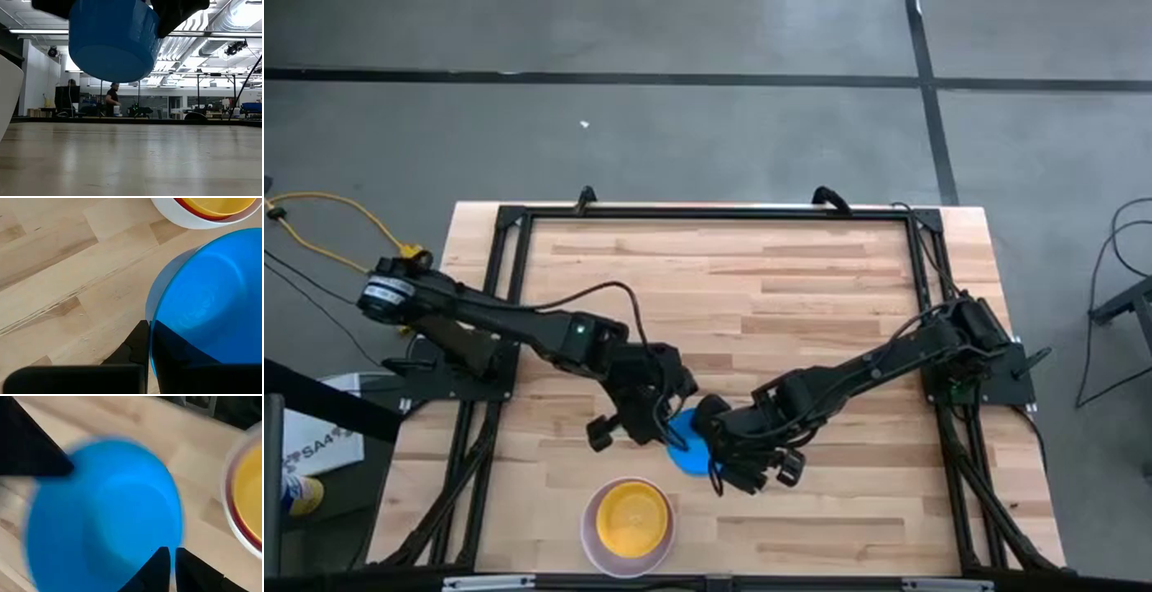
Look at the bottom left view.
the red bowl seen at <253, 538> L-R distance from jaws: Right by 77 millimeters.
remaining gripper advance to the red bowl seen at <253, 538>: 86 millimeters.
